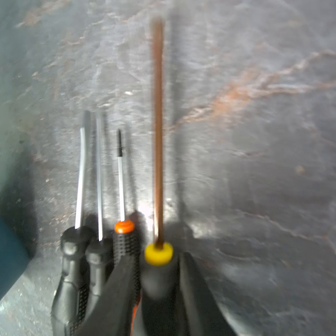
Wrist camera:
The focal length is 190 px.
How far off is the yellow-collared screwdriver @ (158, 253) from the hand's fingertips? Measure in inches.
It measures 0.7 inches.

